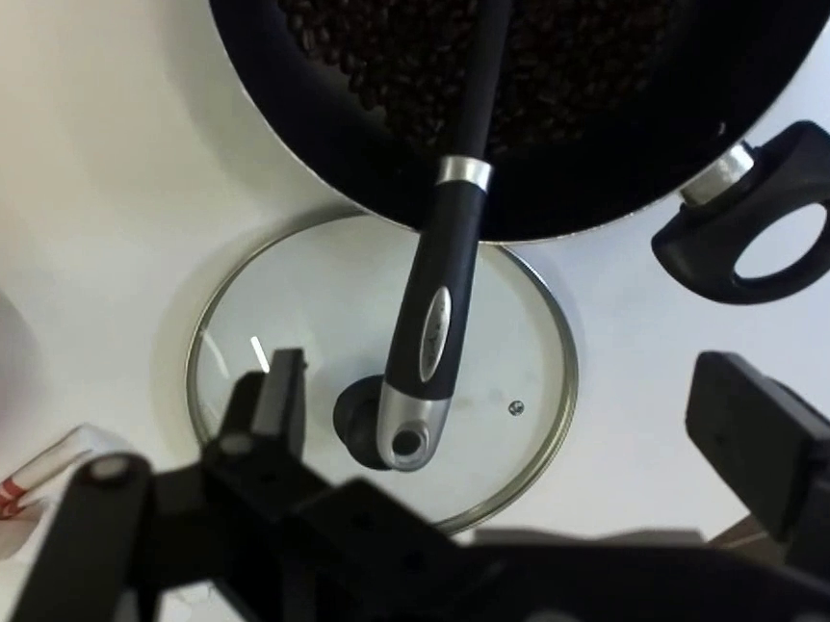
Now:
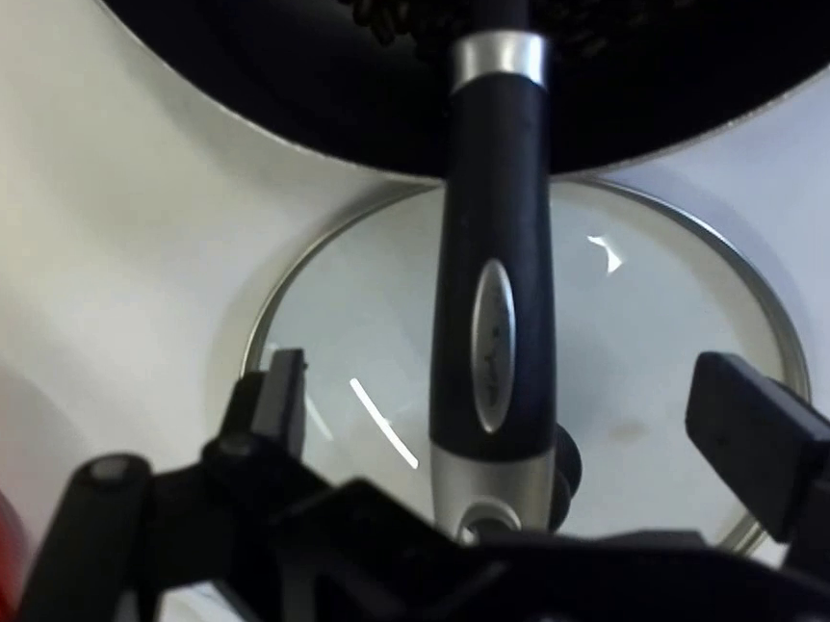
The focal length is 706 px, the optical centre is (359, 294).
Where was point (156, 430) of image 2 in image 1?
[111, 351]
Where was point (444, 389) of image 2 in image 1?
[400, 353]
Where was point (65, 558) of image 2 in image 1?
on the gripper
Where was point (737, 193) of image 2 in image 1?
[562, 260]
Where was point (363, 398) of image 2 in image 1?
hidden
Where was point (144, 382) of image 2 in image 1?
[110, 313]
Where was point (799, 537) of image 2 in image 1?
on the gripper
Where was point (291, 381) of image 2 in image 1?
on the gripper
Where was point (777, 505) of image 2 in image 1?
on the gripper
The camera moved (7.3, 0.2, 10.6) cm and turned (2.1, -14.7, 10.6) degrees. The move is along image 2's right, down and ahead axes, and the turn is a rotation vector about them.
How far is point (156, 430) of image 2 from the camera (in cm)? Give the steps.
Same point in image 1: (111, 351)
Lens distortion: small
Without the rotation = (111, 351) rotated by (-2.1, 14.7, -10.6) degrees = (316, 400)
Shift in x = 316 - 156 = 160 px
Pixels from centre = 316 - 359 = -43 px
Depth = (focal length * move right - pixels from centre * move ahead) / shift = (706 * 7.3 - (-43) * 10.6) / 160 = (5153.8 - (-455.8)) / 160 = 5609.6 / 160 = 35.1 cm
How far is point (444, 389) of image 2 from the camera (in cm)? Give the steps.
Same point in image 1: (400, 353)
Lens distortion: small
Without the rotation = (400, 353) rotated by (-2.1, 14.7, -10.6) degrees = (602, 356)
Shift in x = 602 - 444 = 158 px
Pixels from centre = 602 - 359 = 243 px
Depth = (focal length * move right - pixels from centre * move ahead) / shift = (706 * 7.3 - 243 * 10.6) / 158 = (5153.8 - 2575.8) / 158 = 2578 / 158 = 16.3 cm
